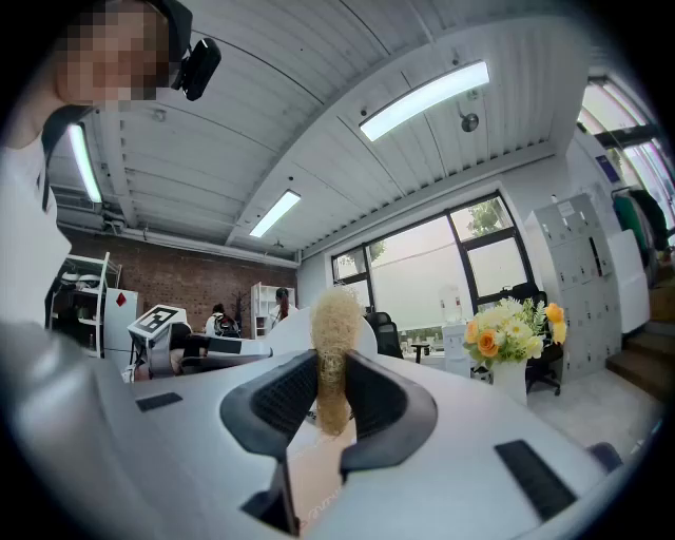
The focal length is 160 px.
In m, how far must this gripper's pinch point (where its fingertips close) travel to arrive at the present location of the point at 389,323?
2.03

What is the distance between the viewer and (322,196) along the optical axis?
7.631 feet

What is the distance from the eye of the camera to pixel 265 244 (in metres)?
3.59

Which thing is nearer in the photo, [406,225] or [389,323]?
[389,323]

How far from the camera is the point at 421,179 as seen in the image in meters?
2.02

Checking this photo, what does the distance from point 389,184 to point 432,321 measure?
7.420 ft

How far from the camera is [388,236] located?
2984 mm

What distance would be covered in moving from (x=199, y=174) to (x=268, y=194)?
1002 millimetres

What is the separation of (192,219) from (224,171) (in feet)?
4.58

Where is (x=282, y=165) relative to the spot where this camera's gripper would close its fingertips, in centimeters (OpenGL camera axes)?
(-56.4, 127.2, -143.6)

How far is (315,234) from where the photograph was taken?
3446 mm

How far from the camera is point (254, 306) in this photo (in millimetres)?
3036

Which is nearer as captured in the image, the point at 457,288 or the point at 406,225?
the point at 457,288

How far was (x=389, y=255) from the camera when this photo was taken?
116.75 inches

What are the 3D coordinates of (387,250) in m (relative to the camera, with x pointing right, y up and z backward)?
(1.069, 0.450, -3.006)

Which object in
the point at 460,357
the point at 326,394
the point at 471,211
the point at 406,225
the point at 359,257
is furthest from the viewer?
the point at 359,257

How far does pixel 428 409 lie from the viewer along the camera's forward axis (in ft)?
0.17

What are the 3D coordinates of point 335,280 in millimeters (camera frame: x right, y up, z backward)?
(69, -157, -3751)

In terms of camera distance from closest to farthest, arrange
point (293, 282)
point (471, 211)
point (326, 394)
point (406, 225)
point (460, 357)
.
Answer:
point (326, 394)
point (460, 357)
point (471, 211)
point (406, 225)
point (293, 282)

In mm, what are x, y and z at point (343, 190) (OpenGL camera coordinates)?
(155, 1252, -2233)

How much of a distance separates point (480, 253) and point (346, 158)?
2.28 meters

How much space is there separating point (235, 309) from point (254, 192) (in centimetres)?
229.3

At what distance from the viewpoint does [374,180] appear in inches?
81.61

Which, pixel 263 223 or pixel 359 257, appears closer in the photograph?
pixel 263 223

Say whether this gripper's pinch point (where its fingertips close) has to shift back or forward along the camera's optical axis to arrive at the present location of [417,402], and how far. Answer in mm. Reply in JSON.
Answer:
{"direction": "back", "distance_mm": 49}

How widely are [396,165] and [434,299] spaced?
2.08 m

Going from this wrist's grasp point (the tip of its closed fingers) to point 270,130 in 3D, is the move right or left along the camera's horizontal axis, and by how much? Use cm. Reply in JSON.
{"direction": "left", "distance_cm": 63.4}
